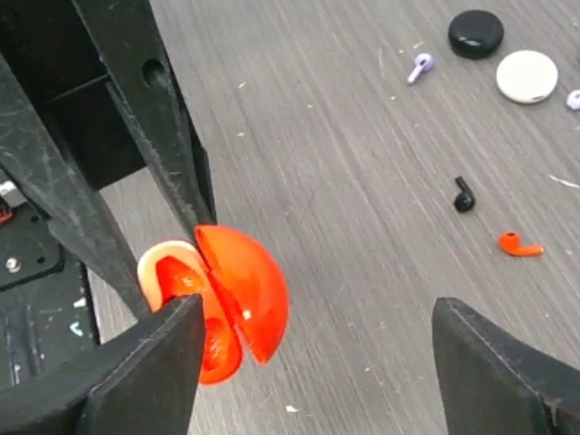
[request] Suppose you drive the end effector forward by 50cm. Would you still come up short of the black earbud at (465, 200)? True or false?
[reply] False.
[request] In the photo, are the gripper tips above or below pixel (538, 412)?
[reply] The gripper tips appear above pixel (538, 412) in the photo.
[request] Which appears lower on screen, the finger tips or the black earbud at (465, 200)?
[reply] The finger tips are lower in the 2D image.
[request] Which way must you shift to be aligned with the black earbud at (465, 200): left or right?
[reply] It's right for the black earbud at (465, 200).
